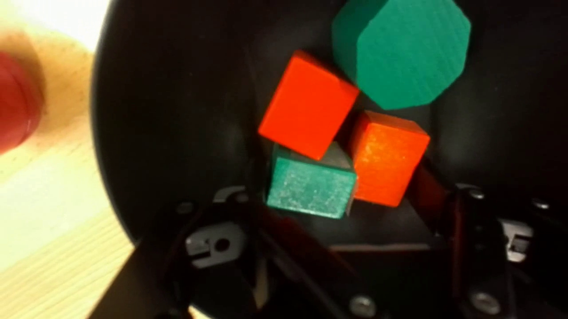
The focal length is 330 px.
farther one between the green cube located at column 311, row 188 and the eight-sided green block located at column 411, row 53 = The green cube
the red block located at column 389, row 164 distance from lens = 0.138 m
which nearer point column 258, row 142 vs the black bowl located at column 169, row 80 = The black bowl located at column 169, row 80
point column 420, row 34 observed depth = 0.098 m
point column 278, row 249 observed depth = 0.087 m
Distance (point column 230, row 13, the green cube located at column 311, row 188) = 0.076 m
